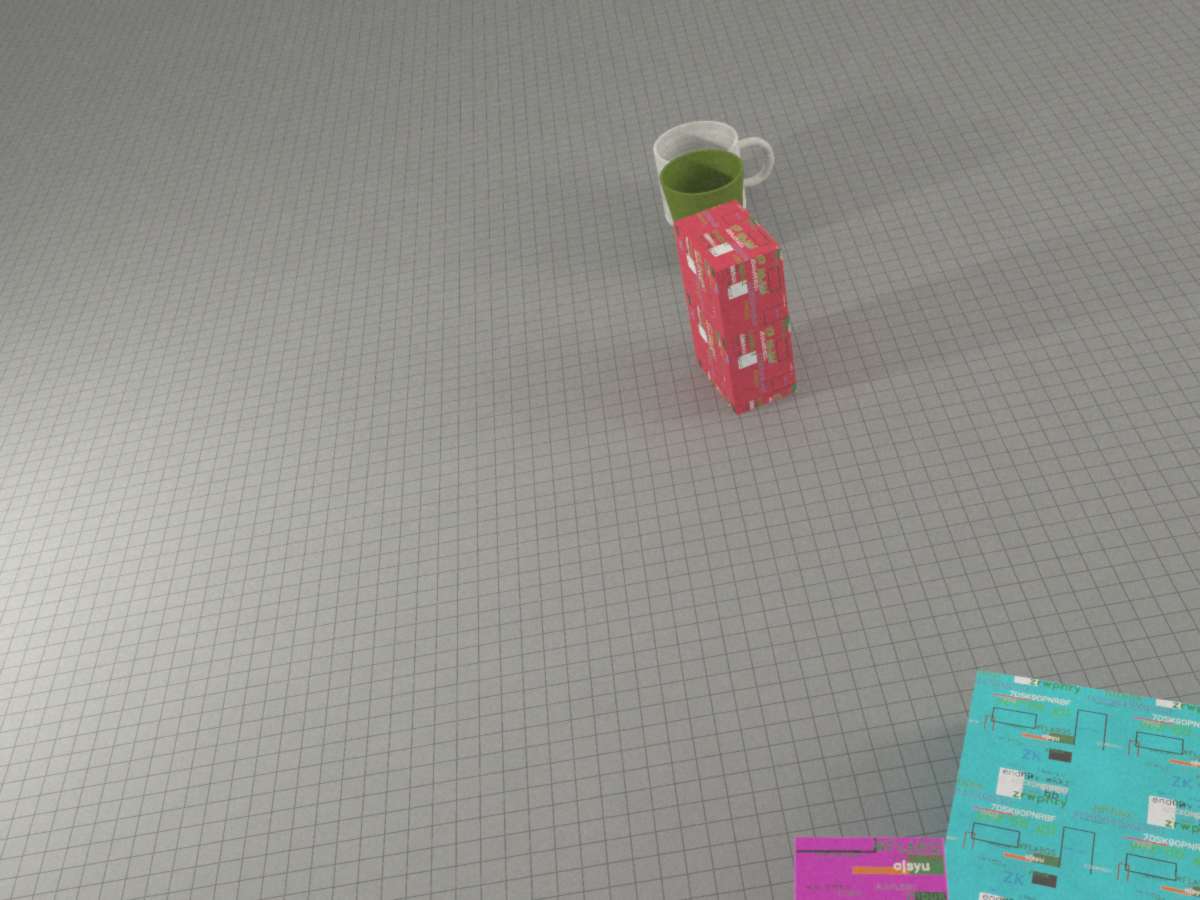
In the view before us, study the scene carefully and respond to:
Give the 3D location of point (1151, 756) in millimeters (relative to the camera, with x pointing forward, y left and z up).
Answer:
(801, -339, -188)

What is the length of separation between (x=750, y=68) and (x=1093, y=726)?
108.1 cm

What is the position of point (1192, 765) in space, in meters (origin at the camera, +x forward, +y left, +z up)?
(0.791, -0.360, -0.192)

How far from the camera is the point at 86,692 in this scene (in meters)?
1.084

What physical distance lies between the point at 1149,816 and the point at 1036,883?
8.2 centimetres

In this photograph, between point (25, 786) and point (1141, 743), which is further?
point (25, 786)

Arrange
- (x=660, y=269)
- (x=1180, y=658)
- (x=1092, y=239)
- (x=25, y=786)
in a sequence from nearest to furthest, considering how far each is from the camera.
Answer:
(x=1180, y=658) < (x=25, y=786) < (x=1092, y=239) < (x=660, y=269)

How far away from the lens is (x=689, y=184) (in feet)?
4.472

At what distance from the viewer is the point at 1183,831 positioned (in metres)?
0.762

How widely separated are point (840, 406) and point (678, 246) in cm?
20.4

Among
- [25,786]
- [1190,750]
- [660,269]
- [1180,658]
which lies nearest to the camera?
[1190,750]

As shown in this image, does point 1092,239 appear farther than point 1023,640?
Yes

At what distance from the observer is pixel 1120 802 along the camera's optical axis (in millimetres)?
782

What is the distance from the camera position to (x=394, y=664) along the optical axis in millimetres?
1045

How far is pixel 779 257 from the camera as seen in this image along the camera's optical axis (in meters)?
1.095

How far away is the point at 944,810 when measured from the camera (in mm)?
864

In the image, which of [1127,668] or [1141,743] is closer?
[1141,743]

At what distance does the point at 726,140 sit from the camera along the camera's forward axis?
55.97 inches

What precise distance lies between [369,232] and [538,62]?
417mm

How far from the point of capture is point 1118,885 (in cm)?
74.6

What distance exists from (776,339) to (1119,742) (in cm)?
46.9

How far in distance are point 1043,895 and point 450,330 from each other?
835 millimetres

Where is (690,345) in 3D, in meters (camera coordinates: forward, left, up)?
(1.275, -0.089, 0.102)
